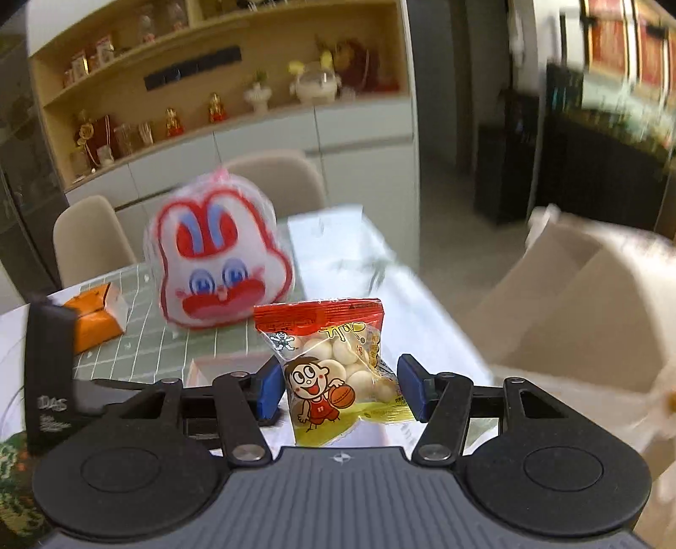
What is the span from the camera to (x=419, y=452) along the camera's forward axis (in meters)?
0.056

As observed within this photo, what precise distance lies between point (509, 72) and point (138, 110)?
3007 mm

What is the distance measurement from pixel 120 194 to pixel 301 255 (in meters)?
1.136

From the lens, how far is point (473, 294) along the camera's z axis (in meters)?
1.581

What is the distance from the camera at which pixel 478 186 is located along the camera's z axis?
2.072 m

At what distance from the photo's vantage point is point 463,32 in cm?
201.6

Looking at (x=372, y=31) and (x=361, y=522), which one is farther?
(x=372, y=31)

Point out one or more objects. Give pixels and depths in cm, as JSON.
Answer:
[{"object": "large bunny-faced bag", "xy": [219, 262], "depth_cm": 39.4}, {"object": "pink box", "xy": [219, 363], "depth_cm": 32.8}, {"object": "orange carton", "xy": [94, 321], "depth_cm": 42.7}]

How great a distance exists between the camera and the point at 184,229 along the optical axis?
0.363 meters

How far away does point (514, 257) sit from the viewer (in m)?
1.769

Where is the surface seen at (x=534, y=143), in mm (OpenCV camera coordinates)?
(1281, -943, 1658)

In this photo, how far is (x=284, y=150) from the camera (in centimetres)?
85.5

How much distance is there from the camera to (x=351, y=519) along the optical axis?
0.040 metres

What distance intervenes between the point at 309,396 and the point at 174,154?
1.335 m

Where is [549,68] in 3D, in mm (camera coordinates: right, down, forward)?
(1286, -1345, 1280)

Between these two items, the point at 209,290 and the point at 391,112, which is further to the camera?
the point at 391,112

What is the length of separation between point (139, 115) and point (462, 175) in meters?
2.733

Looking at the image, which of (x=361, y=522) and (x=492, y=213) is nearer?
(x=361, y=522)
